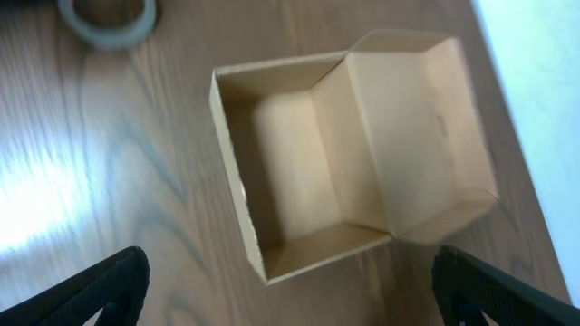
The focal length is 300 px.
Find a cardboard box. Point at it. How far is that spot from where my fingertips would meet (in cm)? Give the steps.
Where the fingertips would meet: at (286, 269), depth ≈ 9.5 cm
Cardboard box: at (349, 128), depth ≈ 31.9 cm
Ahead = object depth - fingertip depth = 31.9 - 9.5 = 22.4 cm
Right of the fingertips ≈ 6.7 cm
Down from the fingertips ≈ -7.1 cm
Total distance = sqrt(ahead^2 + right^2 + down^2) = sqrt(22.4^2 + 6.7^2 + (-7.1)^2) = 24.4 cm
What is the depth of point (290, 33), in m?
0.390
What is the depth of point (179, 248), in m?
0.329
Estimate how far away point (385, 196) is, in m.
0.292
